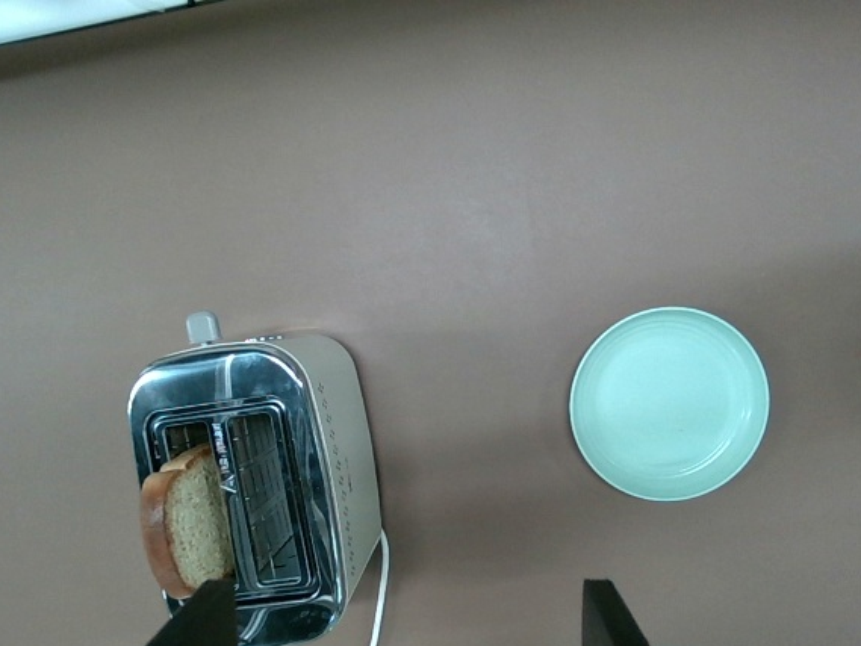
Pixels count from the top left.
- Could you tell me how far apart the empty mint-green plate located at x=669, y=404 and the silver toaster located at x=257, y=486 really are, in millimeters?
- About 409 mm.
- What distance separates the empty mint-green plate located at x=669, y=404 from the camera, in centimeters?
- About 60.5 cm.
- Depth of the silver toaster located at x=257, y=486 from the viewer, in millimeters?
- About 473 mm.
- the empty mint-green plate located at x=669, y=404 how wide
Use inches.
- About 7.9 in.
